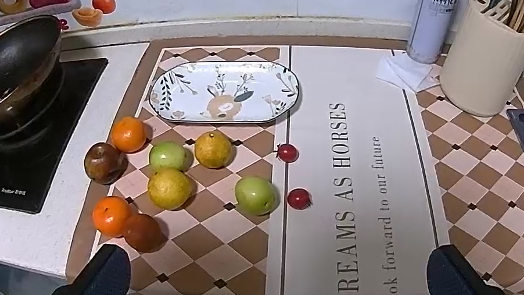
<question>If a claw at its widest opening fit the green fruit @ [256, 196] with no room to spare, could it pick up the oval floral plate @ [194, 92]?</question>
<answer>No</answer>
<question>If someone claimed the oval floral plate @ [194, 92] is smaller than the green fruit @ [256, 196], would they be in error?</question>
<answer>Yes</answer>
